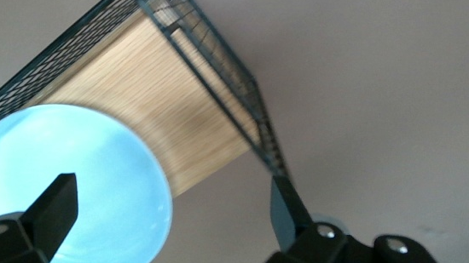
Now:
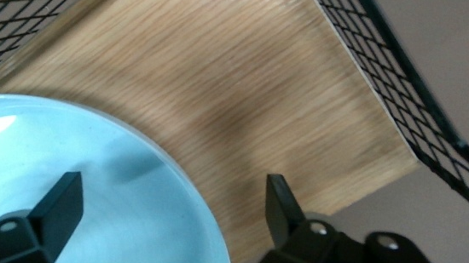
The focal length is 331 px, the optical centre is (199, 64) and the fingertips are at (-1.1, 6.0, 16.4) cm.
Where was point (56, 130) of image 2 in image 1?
[76, 122]
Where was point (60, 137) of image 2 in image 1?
[78, 125]
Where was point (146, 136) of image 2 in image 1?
[123, 123]
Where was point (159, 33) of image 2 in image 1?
[127, 70]
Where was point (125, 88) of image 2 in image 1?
[111, 98]
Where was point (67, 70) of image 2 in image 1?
[81, 90]
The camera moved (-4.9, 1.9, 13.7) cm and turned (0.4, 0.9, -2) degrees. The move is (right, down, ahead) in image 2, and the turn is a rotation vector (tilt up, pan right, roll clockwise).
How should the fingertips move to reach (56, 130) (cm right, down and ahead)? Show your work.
Same point in image 1: (76, 122)
Lens distortion: small
Corrected for the turn = (76, 122) rotated by (-0.4, -0.9, 2) degrees = (68, 120)
Disparity in x = 68 - 56 = 12 px
Pixels from centre = 68 - 199 = -131 px
Depth = (focal length * move right - pixels from centre * move ahead) / disparity = (331 * (-4.9) - (-131) * 13.7) / 12 = (-1621.9 - (-1794.7)) / 12 = 172.8 / 12 = 14.4 cm
Right of the camera = (x - centre x) * depth / focal length = (56 - 199) * 14.4 / 331 = -6.2 cm
Down from the camera = (y - centre y) * depth / focal length = (130 - 64) * 14.4 / 331 = 2.9 cm
Offset = (right, down, depth) - fingertips = (-6.2, 2.9, 14.4) - (-1.1, 6.0, 16.4) = (-5.1, -3.1, -2.0) cm
If I closed now, would that point be between the fingertips? no
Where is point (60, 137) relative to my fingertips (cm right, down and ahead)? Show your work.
Same point in image 1: (78, 125)
Lens distortion: small, but the parallax is too slight for a reliable depth
Depth by eye ≈ 15.2 cm
Right of the camera = (x - centre x) * depth / focal length = (60 - 199) * 15.2 / 331 = -6.4 cm
Down from the camera = (y - centre y) * depth / focal length = (137 - 64) * 15.2 / 331 = 3.4 cm
Offset = (right, down, depth) - fingertips = (-6.4, 3.4, 15.2) - (-1.1, 6.0, 16.4) = (-5.3, -2.6, -1.2) cm
If I closed now, would that point be between the fingertips? no
